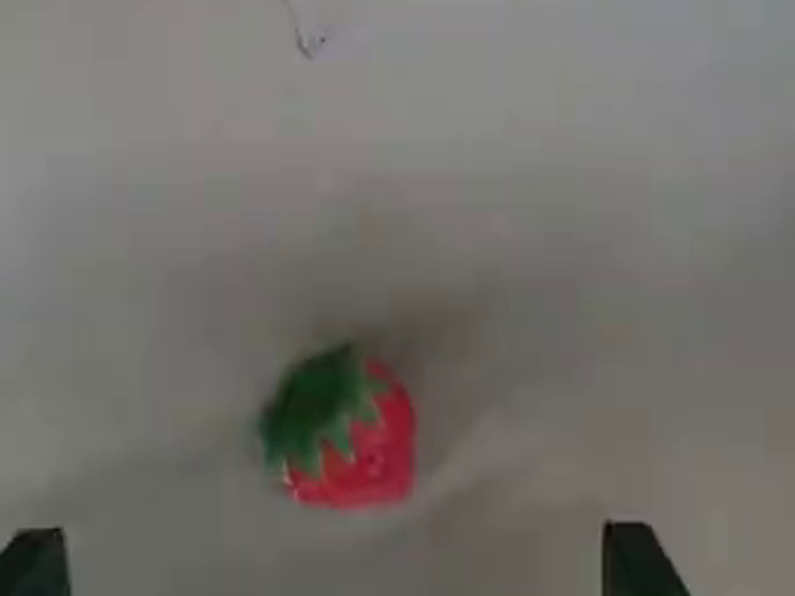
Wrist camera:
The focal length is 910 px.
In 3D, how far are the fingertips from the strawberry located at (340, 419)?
2.7 centimeters.
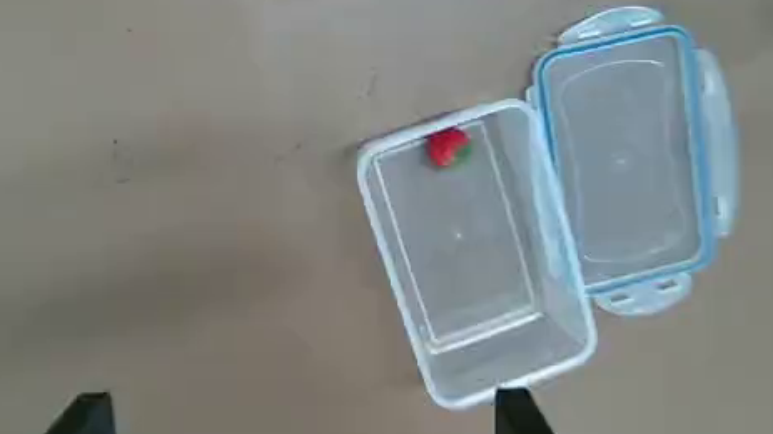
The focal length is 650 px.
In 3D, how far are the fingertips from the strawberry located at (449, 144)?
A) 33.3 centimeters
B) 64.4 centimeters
A)
